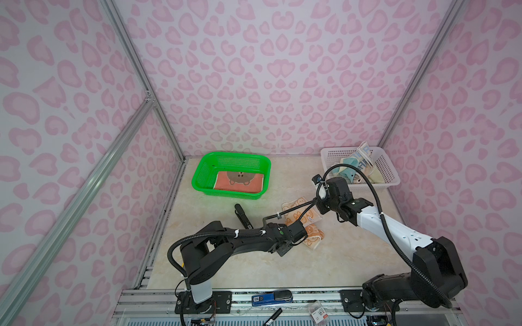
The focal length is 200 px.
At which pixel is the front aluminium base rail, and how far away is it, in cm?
(320, 304), 72.9 cm
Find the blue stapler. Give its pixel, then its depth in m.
(277, 296), 0.717 m
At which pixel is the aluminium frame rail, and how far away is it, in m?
(151, 102), 0.915 m
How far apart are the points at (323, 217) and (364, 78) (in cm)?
66.2
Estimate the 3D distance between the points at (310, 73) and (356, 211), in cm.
64.0
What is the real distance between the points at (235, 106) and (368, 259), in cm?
92.3
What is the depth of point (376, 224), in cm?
54.6
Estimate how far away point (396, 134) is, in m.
1.083
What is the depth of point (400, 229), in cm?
50.3
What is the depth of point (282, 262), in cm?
84.3
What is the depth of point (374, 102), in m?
1.002
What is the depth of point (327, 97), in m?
0.989
